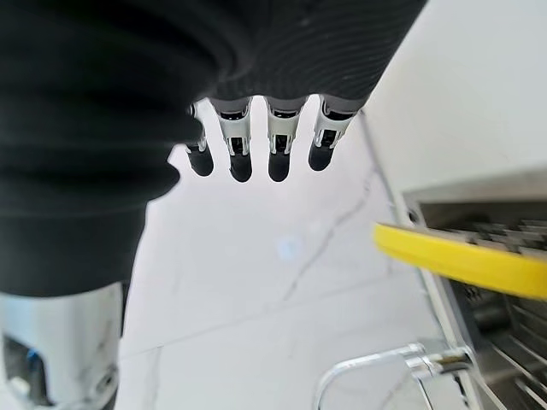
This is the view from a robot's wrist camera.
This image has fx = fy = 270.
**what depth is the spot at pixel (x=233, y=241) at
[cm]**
About 68.5 cm from the camera.

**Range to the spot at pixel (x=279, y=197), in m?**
Estimated at 0.654 m.

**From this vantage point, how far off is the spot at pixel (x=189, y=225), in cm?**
Approximately 70.8 cm.

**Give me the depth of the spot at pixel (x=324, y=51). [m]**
Somewhere near 0.071 m.

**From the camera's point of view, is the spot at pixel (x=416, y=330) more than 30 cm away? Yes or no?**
Yes

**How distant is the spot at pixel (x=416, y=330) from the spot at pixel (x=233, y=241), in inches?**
Looks like 18.5 in.

